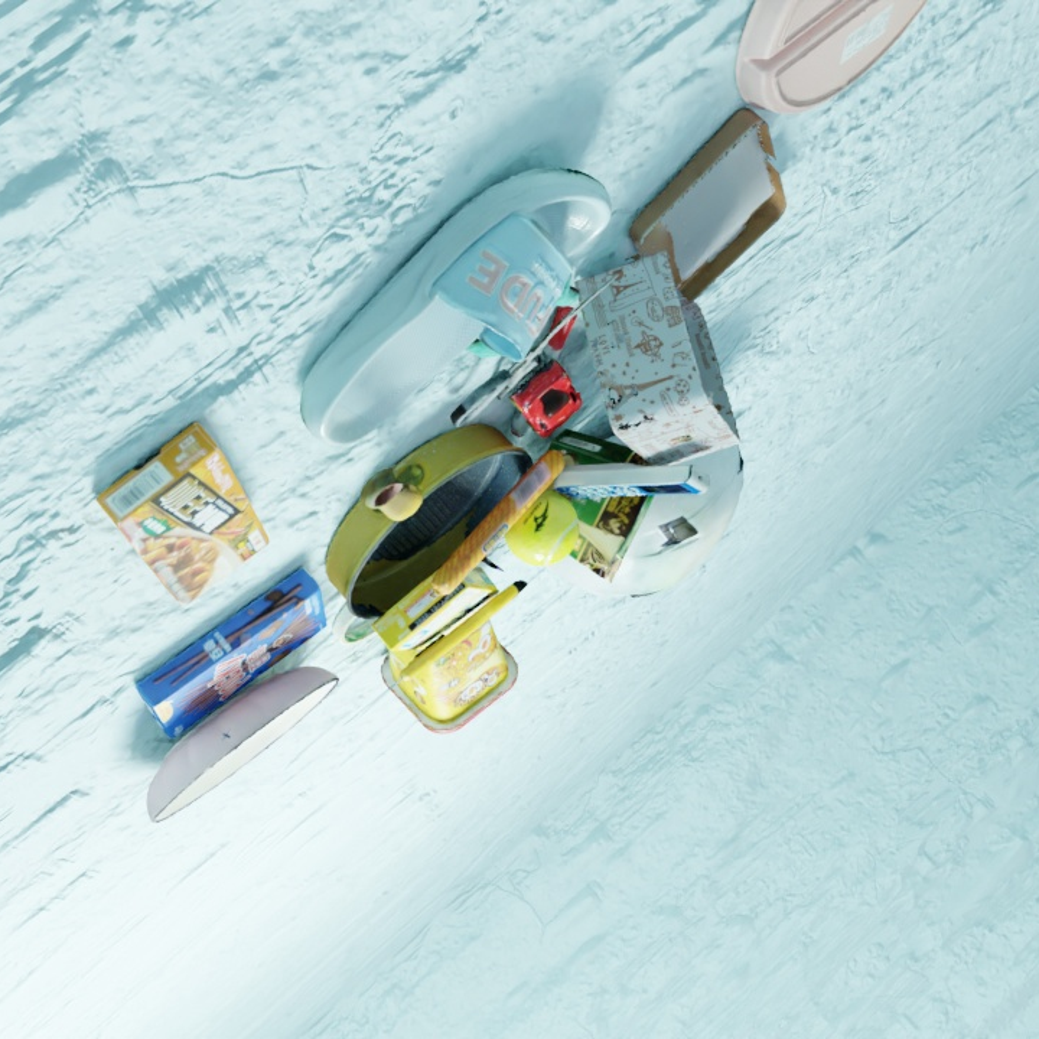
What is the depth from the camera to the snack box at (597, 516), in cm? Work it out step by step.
Opposite edges: (582, 433), (609, 580)
Real size across the line of sight ≈ 13.6 cm
Apparent size = √((609 - 582)² + (580 - 433)²) = 149 px
Focal length ≈ 1320 px
Depth = focal length · real size / apparent size = 1320 · 13.6 / 149 = 120.5 cm
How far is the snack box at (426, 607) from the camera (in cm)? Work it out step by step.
Opposite edges: (384, 644), (485, 571)
Real size across the line of sight ≈ 10.9 cm
Apparent size = √((485 - 384)² + (644 - 571)²) = 125 px
Depth = focal length · real size / apparent size = 1320 · 10.9 / 125 = 115.1 cm
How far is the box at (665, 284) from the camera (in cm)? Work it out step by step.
Opposite edges: (739, 110), (667, 464)
Real size across the line of sight ≈ 28.9 cm
Apparent size = √((739 - 667)² + (464 - 110)²) = 361 px
Depth = focal length · real size / apparent size = 1320 · 28.9 / 361 = 105.7 cm
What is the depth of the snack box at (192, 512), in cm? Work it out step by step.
Opposite edges: (165, 443), (251, 558)
Real size across the line of sight ≈ 9.1 cm
Apparent size = √((251 - 165)² + (558 - 443)²) = 144 px
Depth = focal length · real size / apparent size = 1320 · 9.1 / 144 = 83.4 cm
